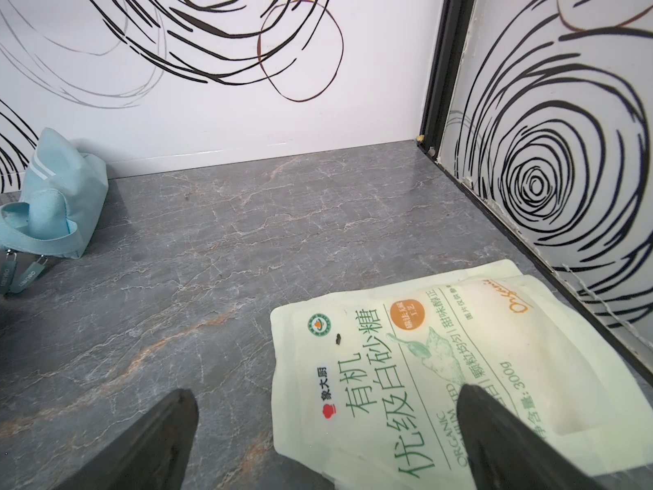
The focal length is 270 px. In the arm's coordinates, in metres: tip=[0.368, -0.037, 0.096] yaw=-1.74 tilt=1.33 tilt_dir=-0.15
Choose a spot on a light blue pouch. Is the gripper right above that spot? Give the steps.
Light blue pouch: pixel (44, 225)
Going straight down, the gripper lands at: (331, 467)
Offset right in the image ≈ -0.254 m
Offset up in the image ≈ 0.161 m
Image right, in the arm's axes = (cos(yaw), sin(yaw)) = (cos(-1.74), sin(-1.74)) = (-0.168, -0.986)
Image up, in the arm's axes = (-sin(yaw), cos(yaw)) = (0.986, -0.168)
Move = offset right × image right + offset up × image up = -0.254 × (-0.168, -0.986) + 0.161 × (0.986, -0.168) = (0.201, 0.223) m
Target = tip + move = (0.368, -0.037) + (0.201, 0.223) = (0.569, 0.186) m
Length of the move = √(0.201² + 0.223²) = 0.300 m
Lined up (within 0.02 m)? 0.300 ≥ 0.02, so no
